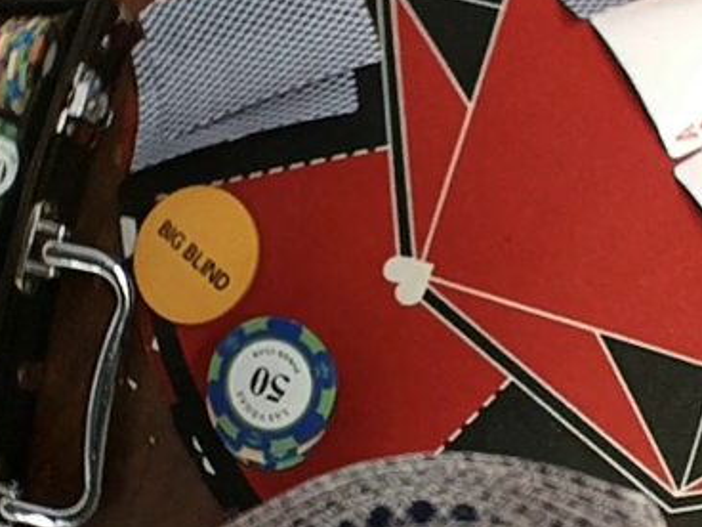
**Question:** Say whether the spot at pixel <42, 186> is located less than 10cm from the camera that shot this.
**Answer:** No

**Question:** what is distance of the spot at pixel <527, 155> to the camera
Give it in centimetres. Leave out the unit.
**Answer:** 20.4

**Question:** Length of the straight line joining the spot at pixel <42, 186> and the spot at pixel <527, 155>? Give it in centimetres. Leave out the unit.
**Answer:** 17.0

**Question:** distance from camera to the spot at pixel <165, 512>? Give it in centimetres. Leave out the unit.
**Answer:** 21.2

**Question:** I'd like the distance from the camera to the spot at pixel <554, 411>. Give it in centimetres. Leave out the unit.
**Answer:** 18.8

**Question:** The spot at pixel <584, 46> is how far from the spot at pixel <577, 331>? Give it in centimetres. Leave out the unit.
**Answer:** 10.0

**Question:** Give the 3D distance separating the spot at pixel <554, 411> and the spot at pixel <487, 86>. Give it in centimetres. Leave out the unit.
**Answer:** 11.0

